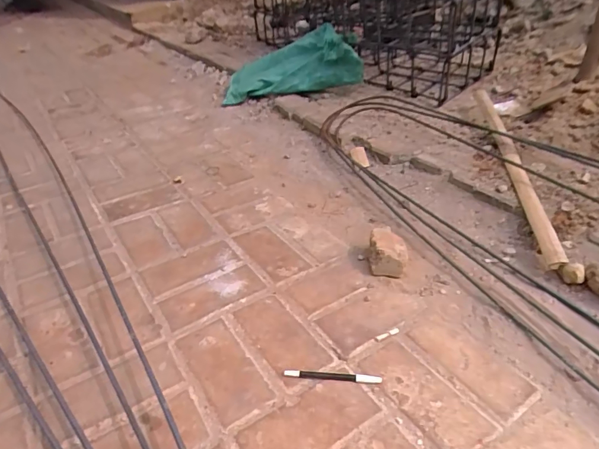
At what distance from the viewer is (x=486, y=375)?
642 millimetres

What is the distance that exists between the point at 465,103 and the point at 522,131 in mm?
310

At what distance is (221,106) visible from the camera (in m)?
1.704

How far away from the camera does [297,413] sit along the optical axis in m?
0.594

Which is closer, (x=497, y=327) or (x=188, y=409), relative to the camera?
(x=188, y=409)

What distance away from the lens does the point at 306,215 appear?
103.6 cm

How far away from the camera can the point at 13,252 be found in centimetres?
94.4

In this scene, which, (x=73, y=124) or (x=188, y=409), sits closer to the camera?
(x=188, y=409)

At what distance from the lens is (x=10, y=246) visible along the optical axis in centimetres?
96.6

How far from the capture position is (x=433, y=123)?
126.5 cm

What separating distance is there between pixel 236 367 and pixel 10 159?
3.981ft

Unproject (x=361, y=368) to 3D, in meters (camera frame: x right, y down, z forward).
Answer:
(0.096, 0.223, 0.655)

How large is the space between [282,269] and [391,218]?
300 millimetres

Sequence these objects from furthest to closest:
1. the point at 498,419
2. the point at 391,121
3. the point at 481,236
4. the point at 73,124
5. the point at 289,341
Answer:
1. the point at 73,124
2. the point at 391,121
3. the point at 481,236
4. the point at 289,341
5. the point at 498,419

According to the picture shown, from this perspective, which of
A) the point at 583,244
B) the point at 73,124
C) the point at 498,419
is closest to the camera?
the point at 498,419

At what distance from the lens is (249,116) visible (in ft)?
5.186

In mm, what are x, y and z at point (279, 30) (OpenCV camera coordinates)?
(-122, -1156, 2511)

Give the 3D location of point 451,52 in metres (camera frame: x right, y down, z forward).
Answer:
(0.478, -0.544, 1.331)

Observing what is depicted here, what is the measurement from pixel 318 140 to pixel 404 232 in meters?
0.514

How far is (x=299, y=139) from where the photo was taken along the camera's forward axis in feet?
4.451

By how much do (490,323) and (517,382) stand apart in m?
0.116

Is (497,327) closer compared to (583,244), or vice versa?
(497,327)

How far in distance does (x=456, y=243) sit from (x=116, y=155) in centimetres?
106.7
